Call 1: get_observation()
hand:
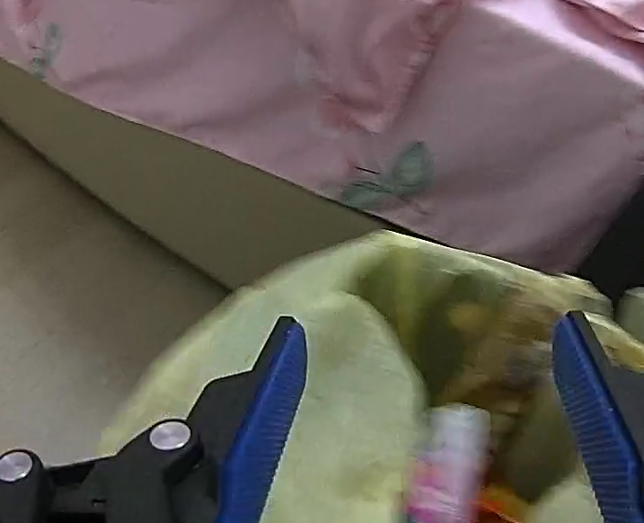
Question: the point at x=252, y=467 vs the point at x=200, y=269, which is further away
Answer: The point at x=200, y=269.

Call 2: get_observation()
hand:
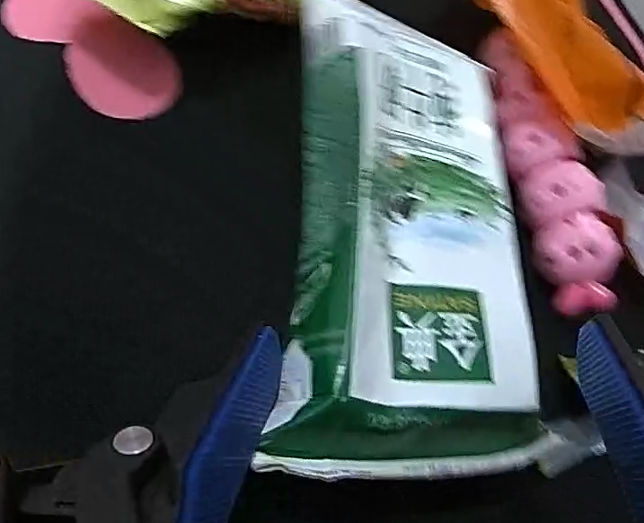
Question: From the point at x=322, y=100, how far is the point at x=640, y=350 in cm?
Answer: About 16.5 centimetres.

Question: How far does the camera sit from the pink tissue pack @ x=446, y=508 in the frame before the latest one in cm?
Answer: About 21.7 centimetres.

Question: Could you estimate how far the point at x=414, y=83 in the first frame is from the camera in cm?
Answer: About 49.3 centimetres.

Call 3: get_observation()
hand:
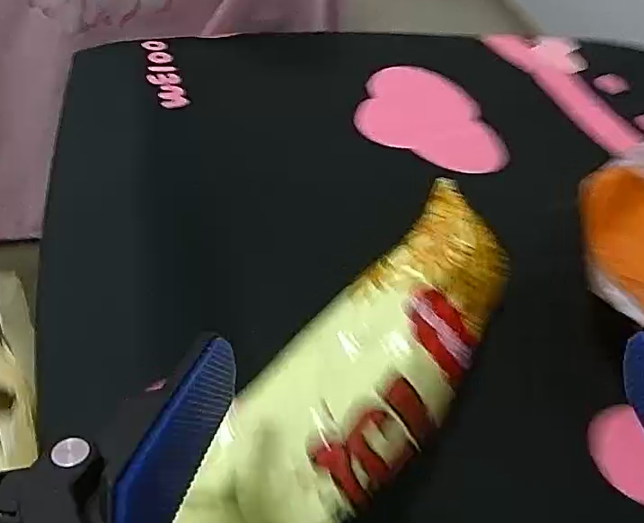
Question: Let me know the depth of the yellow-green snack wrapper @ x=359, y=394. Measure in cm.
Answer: About 14.3 centimetres.

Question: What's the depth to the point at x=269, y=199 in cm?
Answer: About 22.5 centimetres.

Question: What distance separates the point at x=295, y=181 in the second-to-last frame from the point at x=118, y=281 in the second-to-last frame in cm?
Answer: About 6.7 centimetres.

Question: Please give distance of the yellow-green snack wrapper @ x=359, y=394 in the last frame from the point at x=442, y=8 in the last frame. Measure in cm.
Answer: About 155.0 centimetres.

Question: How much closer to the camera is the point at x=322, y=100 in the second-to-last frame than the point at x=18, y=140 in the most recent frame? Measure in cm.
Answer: 20.5 centimetres.

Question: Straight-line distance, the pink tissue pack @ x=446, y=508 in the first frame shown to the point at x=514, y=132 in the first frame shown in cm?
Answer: About 36.3 centimetres.

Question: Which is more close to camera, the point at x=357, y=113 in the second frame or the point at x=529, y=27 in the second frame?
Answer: The point at x=357, y=113 in the second frame.

